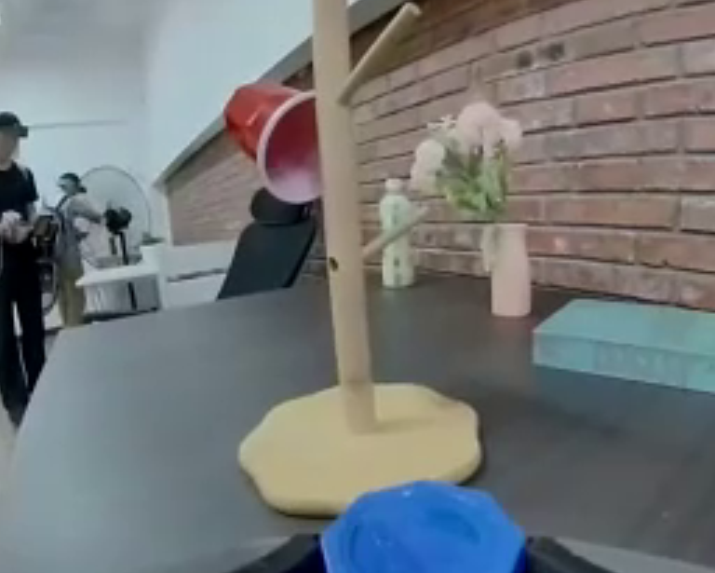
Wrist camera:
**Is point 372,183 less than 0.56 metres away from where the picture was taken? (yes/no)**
no

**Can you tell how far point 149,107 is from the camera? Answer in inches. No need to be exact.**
158 inches

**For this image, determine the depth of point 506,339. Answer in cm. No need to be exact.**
47 centimetres

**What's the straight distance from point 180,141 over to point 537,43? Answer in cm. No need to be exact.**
271 centimetres

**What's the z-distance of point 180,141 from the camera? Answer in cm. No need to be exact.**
285 centimetres

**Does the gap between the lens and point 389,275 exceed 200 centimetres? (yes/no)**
no

